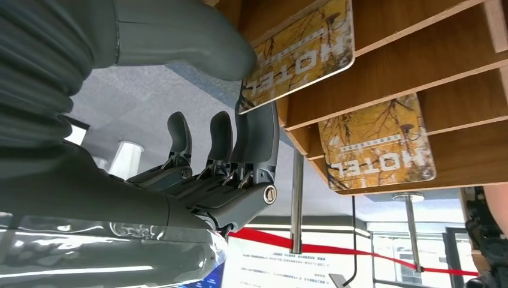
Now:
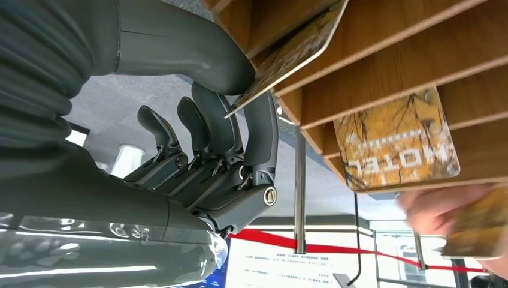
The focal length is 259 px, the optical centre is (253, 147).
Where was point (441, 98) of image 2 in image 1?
[421, 104]
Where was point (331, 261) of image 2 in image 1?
[328, 262]
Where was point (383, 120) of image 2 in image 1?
[365, 124]
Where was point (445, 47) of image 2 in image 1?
[424, 55]
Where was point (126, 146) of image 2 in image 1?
[125, 142]
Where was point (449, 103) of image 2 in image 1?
[428, 109]
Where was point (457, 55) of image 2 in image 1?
[433, 63]
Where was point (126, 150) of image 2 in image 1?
[125, 146]
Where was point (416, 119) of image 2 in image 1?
[396, 124]
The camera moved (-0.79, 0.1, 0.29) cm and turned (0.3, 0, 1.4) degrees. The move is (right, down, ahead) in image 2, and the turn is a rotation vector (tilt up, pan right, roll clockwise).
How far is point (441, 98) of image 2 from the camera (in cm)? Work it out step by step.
Match in image 1: (421, 104)
Lens distortion: small
With the camera's turn undone = (421, 104) rotated by (-0.3, 0, -1.4) degrees = (420, 101)
Parallax in x = 420 - 441 = -21 px
Pixels from centre = 420 - 253 = 167 px
Depth = (focal length * move right - pixels from centre * move ahead) / parallax = (259 * (-0.79) - 167 * 0.29) / (-21) = (-204.61 - 48.43) / (-21) = -253.04 / (-21) = 12.0 cm
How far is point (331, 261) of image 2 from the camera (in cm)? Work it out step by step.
Match in image 1: (328, 262)
Lens distortion: small
With the camera's turn undone = (328, 262) rotated by (-0.3, 0, -1.4) degrees = (331, 262)
Parallax in y = 262 - 261 = 1 px, too small to triangulate
Depth by eye ~ 503.0 cm
